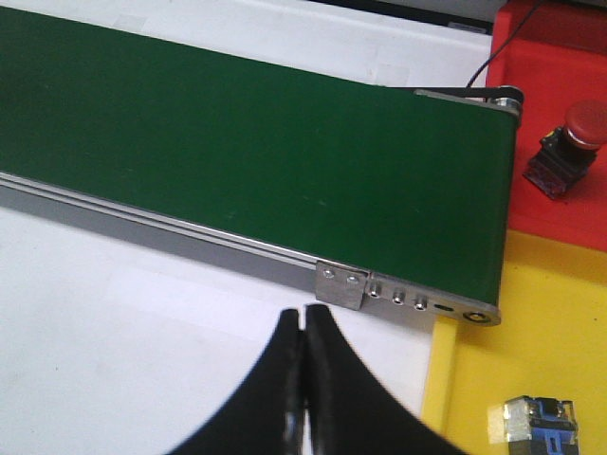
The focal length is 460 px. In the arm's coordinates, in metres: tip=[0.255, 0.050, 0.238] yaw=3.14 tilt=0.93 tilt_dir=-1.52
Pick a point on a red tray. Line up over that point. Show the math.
Red tray: pixel (555, 61)
Going straight down, the gripper lands at: (335, 451)
Gap right in the image ~ 0.231 m
Gap up in the image ~ 0.325 m
Image right, in the arm's axes = (cos(yaw), sin(yaw)) = (cos(3.14), sin(3.14)) = (-1.000, 0.002)
Image up, in the arm's axes = (-sin(yaw), cos(yaw)) = (-0.002, -1.000)
Move = gap right * image right + gap up * image up = 0.231 * (-1.000, 0.002) + 0.325 * (-0.002, -1.000) = (-0.232, -0.325) m
Goal = tip + move = (0.255, 0.050) + (-0.232, -0.325) = (0.023, -0.275) m
Length of the move = sqrt((-0.232)**2 + (-0.325)**2) = 0.399 m
Lined up before the move (within 0.02 m)? 0.399 >= 0.02, so no
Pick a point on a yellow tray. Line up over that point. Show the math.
Yellow tray: pixel (546, 351)
Going straight down, the gripper lands at: (335, 451)
Gap right in the image ~ 0.150 m
Gap up in the image ~ 0.057 m
Image right, in the arm's axes = (cos(yaw), sin(yaw)) = (cos(3.14), sin(3.14)) = (-1.000, 0.002)
Image up, in the arm's axes = (-sin(yaw), cos(yaw)) = (-0.002, -1.000)
Move = gap right * image right + gap up * image up = 0.150 * (-1.000, 0.002) + 0.057 * (-0.002, -1.000) = (-0.150, -0.057) m
Goal = tip + move = (0.255, 0.050) + (-0.150, -0.057) = (0.105, -0.007) m
Length of the move = sqrt((-0.150)**2 + (-0.057)**2) = 0.160 m
Lined up before the move (within 0.02 m)? 0.160 >= 0.02, so no
